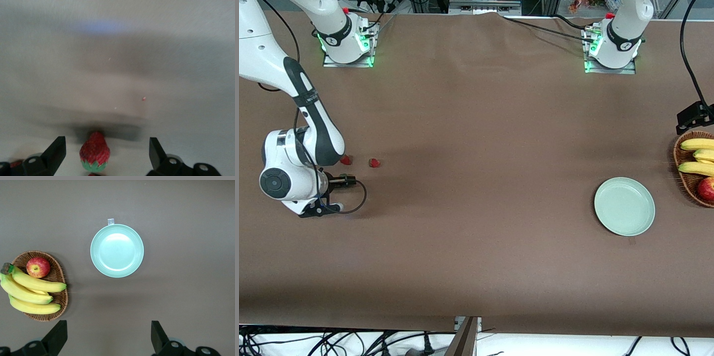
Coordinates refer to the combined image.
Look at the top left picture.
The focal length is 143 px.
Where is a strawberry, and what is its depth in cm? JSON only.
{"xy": [94, 151], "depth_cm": 14.2}
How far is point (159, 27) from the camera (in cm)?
11.5
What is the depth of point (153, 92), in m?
0.139
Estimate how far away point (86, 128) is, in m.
0.158
